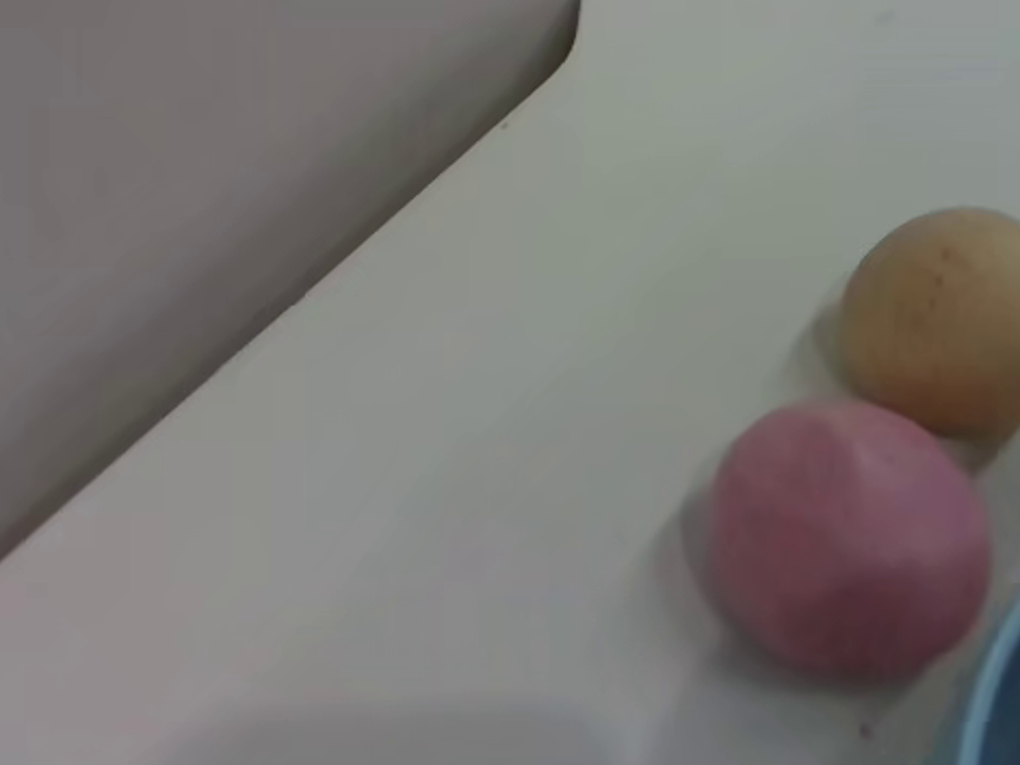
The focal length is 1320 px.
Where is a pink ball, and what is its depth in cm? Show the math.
Location: (850, 547)
Opposite edges: (711, 540), (988, 540)
Span in the image = 988 - 711 = 277 px
Real span ≈ 6.2 cm
Depth = focal length · real span / span in the image = 1320 · 6.2 / 277 = 29.5 cm
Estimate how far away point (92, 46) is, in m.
0.314
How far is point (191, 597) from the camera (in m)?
0.331
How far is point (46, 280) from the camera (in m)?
0.339
